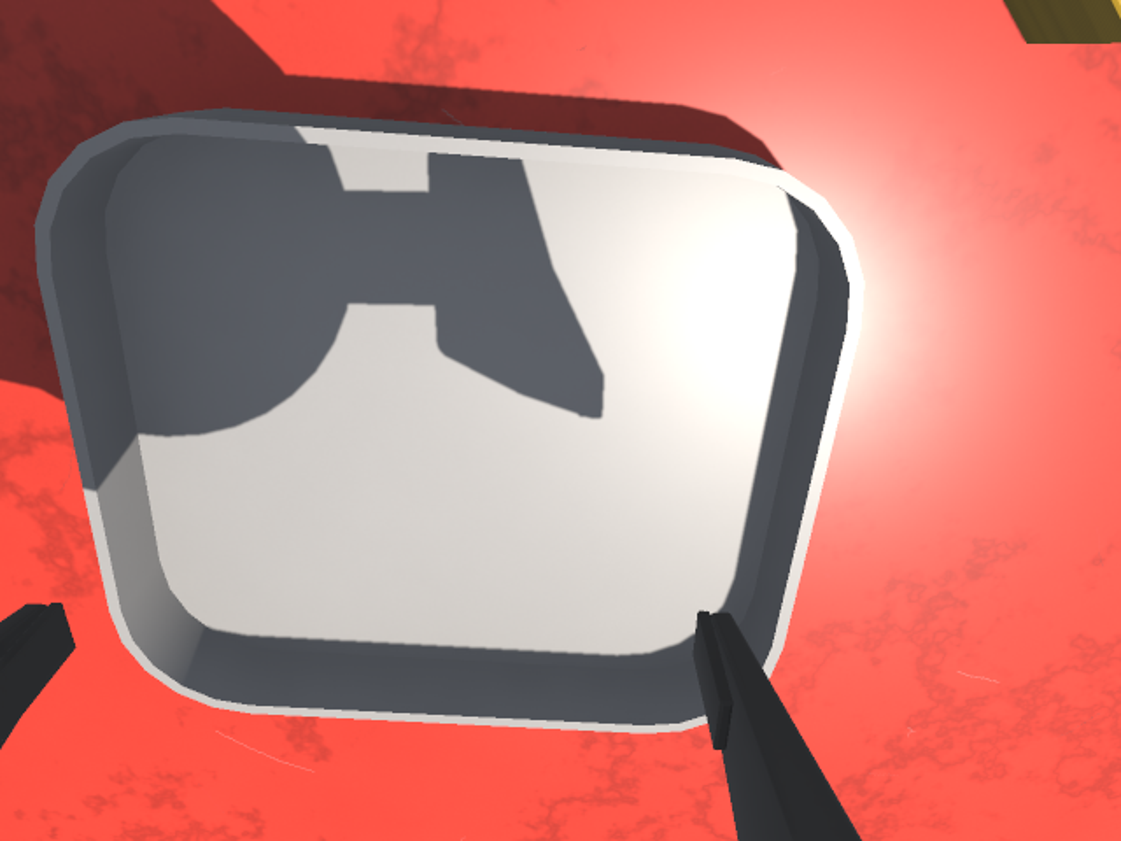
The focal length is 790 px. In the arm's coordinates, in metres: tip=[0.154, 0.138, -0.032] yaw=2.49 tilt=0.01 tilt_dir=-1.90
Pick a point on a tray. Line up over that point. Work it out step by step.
Tray: at (444, 409)
Spot straight below the gripper: (434, 462)
Offset right in the image ~ 0.002 m
Offset up in the image ~ 0.012 m
Image right, in the arm's axes = (cos(yaw), sin(yaw)) = (cos(2.49), sin(2.49)) = (-0.795, 0.606)
Image up, in the arm's axes = (-sin(yaw), cos(yaw)) = (-0.606, -0.795)
Move = offset right * image right + offset up * image up = 0.002 * (-0.795, 0.606) + 0.012 * (-0.606, -0.795) = (-0.009, -0.008) m
Goal = tip + move = (0.154, 0.138) + (-0.009, -0.008) = (0.145, 0.130) m
Length of the move = sqrt((-0.009)**2 + (-0.008)**2) = 0.012 m
Lined up before the move (within 0.02 m)? 0.012 < 0.02, so yes
